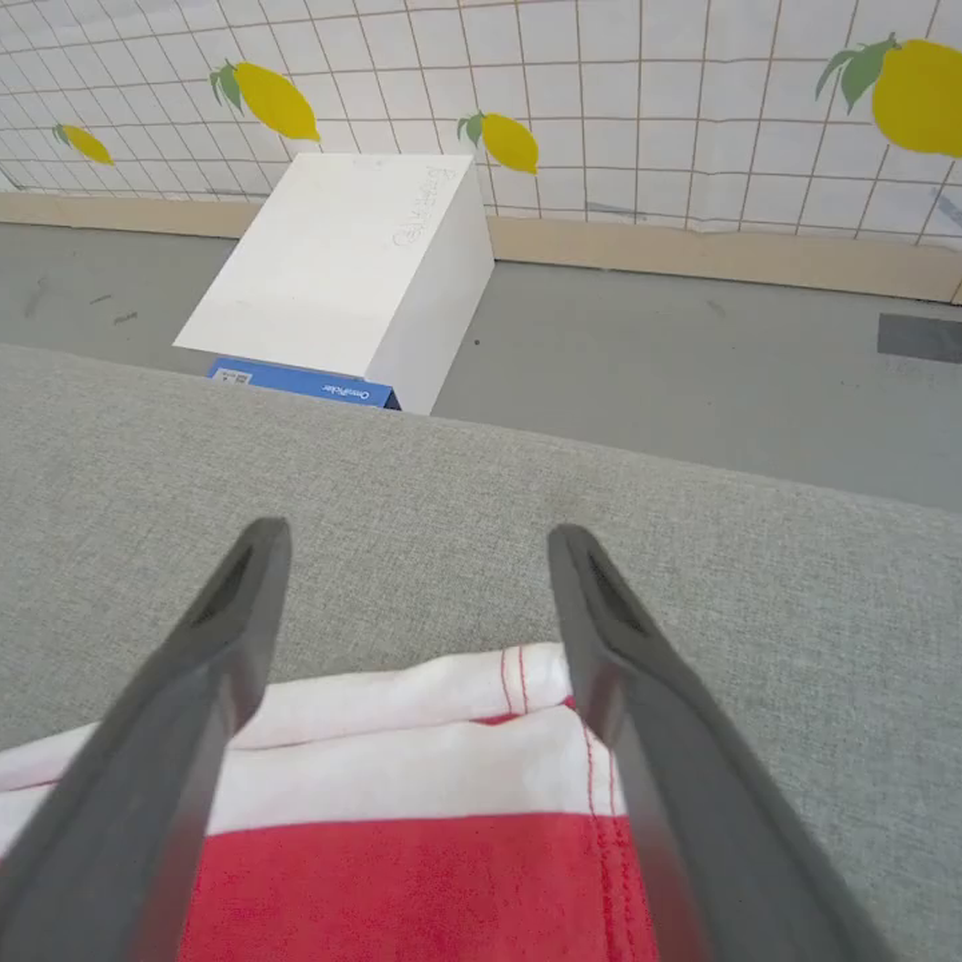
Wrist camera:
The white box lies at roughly 63.7 centimetres from the camera.
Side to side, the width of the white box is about 26.6 centimetres.
